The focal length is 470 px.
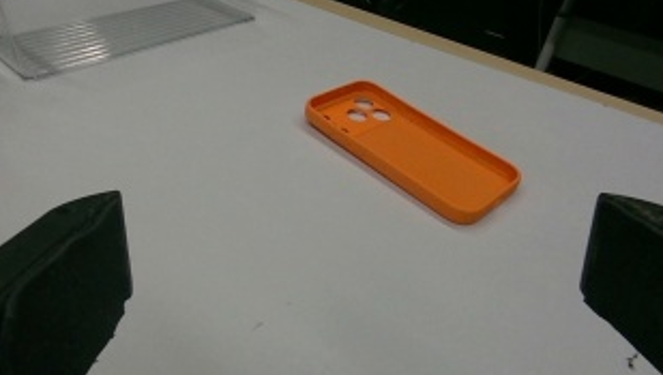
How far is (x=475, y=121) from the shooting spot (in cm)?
39.1

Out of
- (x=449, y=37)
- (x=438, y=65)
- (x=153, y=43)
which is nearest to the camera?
(x=153, y=43)

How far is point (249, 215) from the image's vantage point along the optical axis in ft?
0.885

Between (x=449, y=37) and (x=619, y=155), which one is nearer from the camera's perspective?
(x=619, y=155)

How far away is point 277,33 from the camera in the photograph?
0.492 metres

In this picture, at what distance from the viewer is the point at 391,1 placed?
78.47 inches

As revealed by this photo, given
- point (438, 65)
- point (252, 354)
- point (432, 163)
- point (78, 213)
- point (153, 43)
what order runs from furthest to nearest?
point (438, 65)
point (153, 43)
point (432, 163)
point (252, 354)
point (78, 213)

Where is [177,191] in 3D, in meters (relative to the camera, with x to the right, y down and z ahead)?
(-0.093, 0.003, 0.278)

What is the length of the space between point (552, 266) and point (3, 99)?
388 mm

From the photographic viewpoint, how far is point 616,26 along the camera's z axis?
1530 millimetres

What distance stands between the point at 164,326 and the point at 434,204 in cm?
17.1

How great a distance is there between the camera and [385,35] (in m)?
0.520

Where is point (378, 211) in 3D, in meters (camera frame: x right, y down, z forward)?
(0.029, 0.014, 0.288)

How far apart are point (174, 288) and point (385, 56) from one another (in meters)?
0.336

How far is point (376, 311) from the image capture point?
22.9cm

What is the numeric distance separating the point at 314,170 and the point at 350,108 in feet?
0.289

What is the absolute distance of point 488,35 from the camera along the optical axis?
1808 mm

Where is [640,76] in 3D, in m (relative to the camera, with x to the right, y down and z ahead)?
(0.997, -0.361, 1.531)

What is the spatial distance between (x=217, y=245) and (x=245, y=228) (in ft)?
0.064

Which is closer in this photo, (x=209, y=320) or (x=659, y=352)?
(x=659, y=352)

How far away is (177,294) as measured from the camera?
0.221m

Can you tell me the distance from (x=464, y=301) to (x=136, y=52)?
352 millimetres

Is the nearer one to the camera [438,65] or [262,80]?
[262,80]
